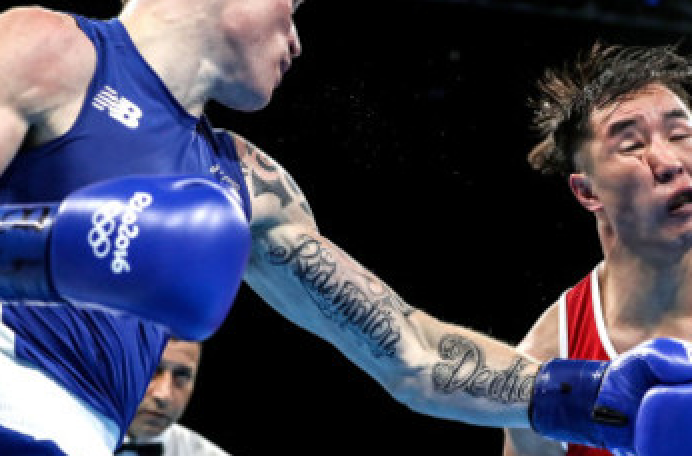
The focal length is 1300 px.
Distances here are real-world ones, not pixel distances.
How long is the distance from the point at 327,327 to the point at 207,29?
538 millimetres

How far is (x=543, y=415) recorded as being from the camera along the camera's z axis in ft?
6.72

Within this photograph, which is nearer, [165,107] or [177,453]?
[165,107]

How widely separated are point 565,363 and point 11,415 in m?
0.88

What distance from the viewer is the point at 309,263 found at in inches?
87.6

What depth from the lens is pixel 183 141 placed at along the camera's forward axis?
200 centimetres

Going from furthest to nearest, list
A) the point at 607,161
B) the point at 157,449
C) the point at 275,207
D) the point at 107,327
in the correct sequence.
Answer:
the point at 157,449 → the point at 607,161 → the point at 275,207 → the point at 107,327

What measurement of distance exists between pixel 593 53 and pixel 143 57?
1.29m

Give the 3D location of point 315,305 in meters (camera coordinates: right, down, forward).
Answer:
(-0.05, 0.13, 2.22)

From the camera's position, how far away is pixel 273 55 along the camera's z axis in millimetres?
2112

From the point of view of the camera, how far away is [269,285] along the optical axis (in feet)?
7.47

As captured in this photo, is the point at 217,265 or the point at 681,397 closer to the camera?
the point at 217,265

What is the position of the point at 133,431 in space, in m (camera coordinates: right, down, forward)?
(-0.58, 0.56, 3.61)

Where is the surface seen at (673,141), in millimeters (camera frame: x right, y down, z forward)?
(673, -180, 2632)

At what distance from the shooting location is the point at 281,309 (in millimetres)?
2319

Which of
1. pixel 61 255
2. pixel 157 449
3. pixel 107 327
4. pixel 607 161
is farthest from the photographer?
pixel 157 449

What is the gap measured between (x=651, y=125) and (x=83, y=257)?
1.53 meters

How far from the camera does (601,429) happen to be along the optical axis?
76.4 inches

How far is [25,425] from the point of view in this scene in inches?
64.5

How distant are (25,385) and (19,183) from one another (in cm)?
28

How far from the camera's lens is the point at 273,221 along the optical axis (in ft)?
7.36

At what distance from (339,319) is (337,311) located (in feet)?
0.05

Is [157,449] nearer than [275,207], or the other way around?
[275,207]
